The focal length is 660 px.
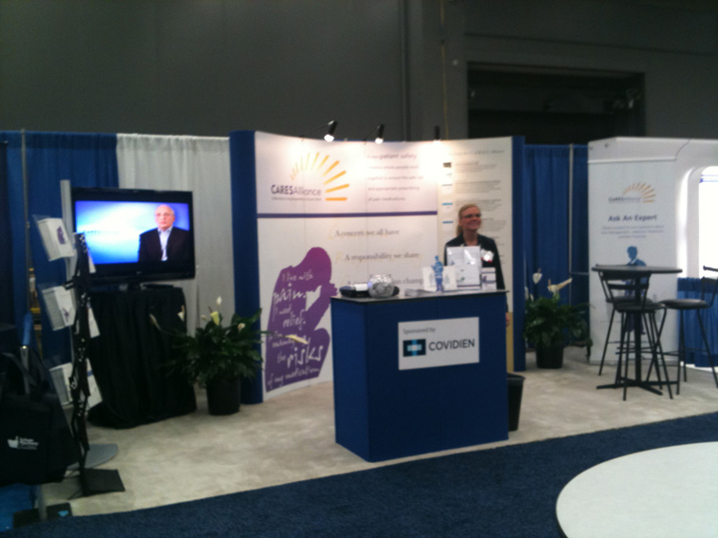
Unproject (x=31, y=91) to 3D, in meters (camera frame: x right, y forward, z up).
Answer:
(-2.98, 5.98, 1.62)

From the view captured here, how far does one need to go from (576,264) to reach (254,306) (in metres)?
3.99

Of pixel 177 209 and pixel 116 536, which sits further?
pixel 177 209

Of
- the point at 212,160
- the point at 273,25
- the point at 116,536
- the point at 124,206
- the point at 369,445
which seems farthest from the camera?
the point at 273,25

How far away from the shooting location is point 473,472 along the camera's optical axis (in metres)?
3.58

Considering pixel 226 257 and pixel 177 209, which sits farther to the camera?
pixel 226 257

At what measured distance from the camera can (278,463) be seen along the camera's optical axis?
3873mm

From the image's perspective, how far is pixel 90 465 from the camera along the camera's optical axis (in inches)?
153

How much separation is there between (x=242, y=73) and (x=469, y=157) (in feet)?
8.28

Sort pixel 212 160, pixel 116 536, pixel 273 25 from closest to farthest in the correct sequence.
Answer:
pixel 116 536 < pixel 212 160 < pixel 273 25

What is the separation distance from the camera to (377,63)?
751 cm

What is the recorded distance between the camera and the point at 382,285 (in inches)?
154

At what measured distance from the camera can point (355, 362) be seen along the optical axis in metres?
3.92

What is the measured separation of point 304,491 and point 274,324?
224cm

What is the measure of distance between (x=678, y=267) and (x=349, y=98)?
153 inches

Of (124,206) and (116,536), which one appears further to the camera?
(124,206)

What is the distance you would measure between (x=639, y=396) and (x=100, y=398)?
13.2 ft

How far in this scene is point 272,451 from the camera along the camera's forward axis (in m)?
4.12

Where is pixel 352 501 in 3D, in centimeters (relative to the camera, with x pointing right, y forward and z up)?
(-3, 322, -114)

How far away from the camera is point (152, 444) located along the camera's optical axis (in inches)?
170

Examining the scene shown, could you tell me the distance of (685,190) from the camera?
21.3 ft

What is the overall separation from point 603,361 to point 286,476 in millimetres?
3753

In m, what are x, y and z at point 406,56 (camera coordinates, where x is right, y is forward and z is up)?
(0.56, 7.62, 2.47)
